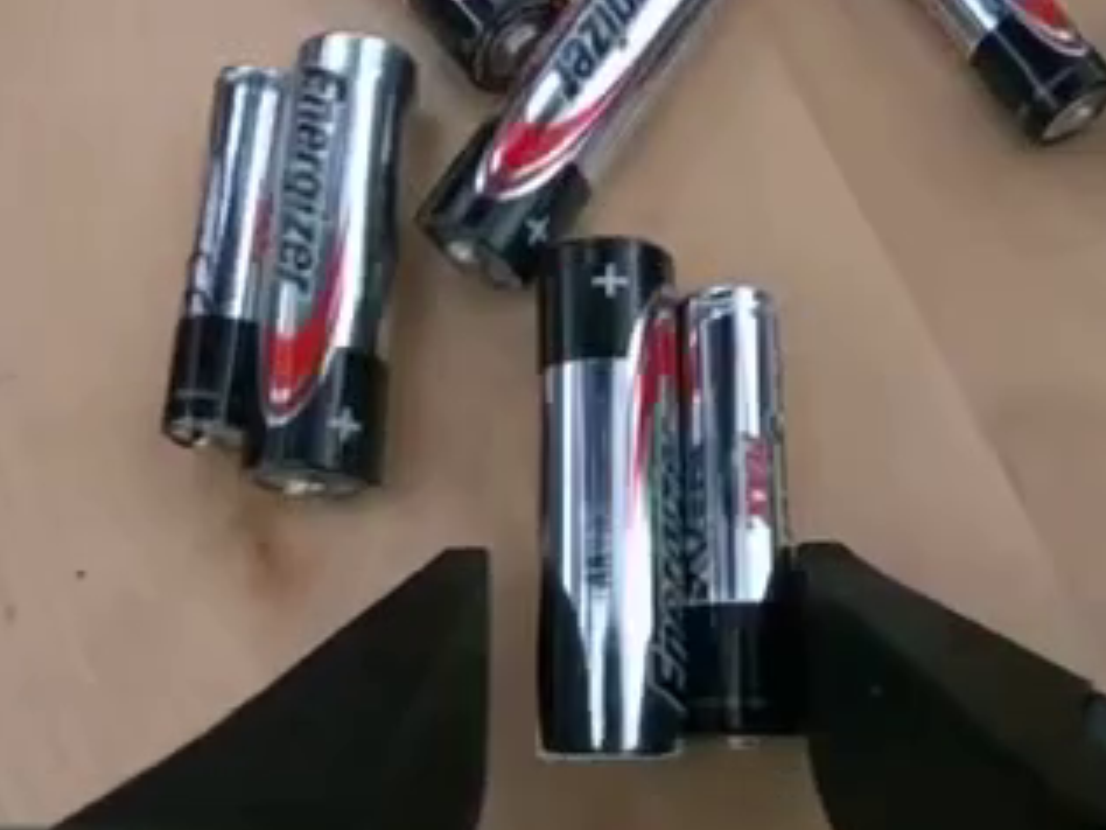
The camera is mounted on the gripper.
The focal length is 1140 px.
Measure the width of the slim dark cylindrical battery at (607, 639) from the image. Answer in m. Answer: 0.013 m
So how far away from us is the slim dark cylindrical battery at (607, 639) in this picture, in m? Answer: 0.099 m
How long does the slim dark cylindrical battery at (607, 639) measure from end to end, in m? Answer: 0.047 m
